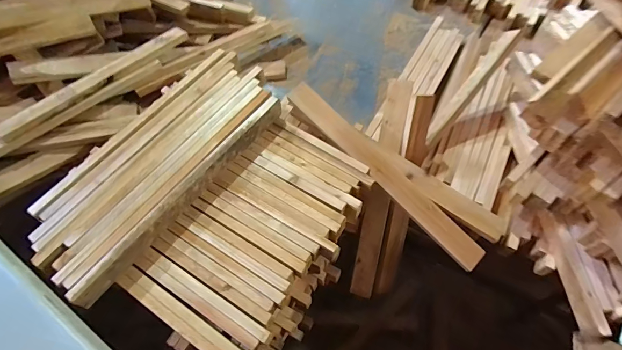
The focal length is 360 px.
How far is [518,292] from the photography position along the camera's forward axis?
1.210 m

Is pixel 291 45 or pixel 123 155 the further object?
pixel 291 45

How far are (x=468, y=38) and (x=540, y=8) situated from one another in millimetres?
245

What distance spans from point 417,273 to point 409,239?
12.8cm

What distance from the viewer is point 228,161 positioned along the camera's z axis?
70.8 cm

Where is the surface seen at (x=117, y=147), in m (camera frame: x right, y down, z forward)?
(-0.360, -0.050, 0.679)

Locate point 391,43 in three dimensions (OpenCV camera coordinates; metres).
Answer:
(0.238, -0.387, 1.076)

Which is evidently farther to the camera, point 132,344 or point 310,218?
point 132,344

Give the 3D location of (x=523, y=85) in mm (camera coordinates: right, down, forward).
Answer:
(460, -193, 789)

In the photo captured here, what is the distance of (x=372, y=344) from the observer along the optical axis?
51.81 inches

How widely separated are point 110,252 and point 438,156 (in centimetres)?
67.5

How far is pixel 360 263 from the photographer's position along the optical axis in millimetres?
835

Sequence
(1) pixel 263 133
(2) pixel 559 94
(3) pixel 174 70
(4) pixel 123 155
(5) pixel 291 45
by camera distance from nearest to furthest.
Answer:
1. (2) pixel 559 94
2. (4) pixel 123 155
3. (1) pixel 263 133
4. (3) pixel 174 70
5. (5) pixel 291 45

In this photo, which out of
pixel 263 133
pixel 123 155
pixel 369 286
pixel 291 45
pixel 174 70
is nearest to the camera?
pixel 123 155

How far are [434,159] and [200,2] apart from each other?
772 millimetres

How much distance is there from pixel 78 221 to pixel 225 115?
321 millimetres

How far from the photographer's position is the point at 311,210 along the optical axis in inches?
26.19

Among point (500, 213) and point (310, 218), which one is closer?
point (310, 218)

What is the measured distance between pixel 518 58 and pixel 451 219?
384 millimetres

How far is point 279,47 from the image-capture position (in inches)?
42.52

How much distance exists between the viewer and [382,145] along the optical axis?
0.774m

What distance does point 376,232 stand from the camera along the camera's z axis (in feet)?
2.703

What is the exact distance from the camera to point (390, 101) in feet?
2.515
